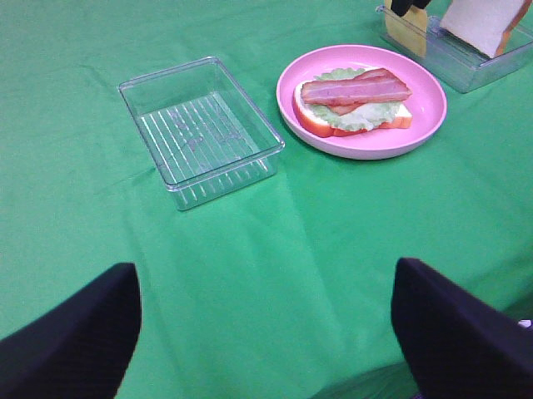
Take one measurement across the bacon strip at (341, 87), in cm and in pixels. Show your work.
Physical size: about 13.1 cm
Edge pixels: (301, 91), (404, 83)
Apparent size = sqrt((404 - 301)^2 + (91 - 83)^2) = 103 px
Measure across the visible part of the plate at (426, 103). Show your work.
Physical size: about 20.8 cm
Edge pixels: (277, 101), (446, 101)
Apparent size = 446 - 277 = 169 px
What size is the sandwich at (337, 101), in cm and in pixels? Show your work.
Physical size: about 14.1 cm
Edge pixels: (293, 105), (407, 97)
Apparent size = sqrt((407 - 293)^2 + (105 - 97)^2) = 114 px
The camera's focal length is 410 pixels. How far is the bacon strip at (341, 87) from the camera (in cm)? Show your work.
Depth = focal length * physical size / apparent size = 410 * 13.1 / 103 = 52.1 cm
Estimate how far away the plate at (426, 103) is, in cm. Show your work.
Depth = focal length * physical size / apparent size = 410 * 20.8 / 169 = 50.5 cm
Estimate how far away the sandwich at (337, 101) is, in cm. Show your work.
Depth = focal length * physical size / apparent size = 410 * 14.1 / 114 = 50.7 cm
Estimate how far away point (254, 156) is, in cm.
42.4
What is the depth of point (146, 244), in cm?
41.1
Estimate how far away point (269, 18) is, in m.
0.703
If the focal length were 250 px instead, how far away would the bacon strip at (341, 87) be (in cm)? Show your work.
Depth = focal length * physical size / apparent size = 250 * 13.1 / 103 = 31.8 cm
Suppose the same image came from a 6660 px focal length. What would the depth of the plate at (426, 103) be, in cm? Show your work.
Depth = focal length * physical size / apparent size = 6660 * 20.8 / 169 = 819.7 cm
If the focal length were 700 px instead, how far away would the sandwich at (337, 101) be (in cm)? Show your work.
Depth = focal length * physical size / apparent size = 700 * 14.1 / 114 = 86.6 cm
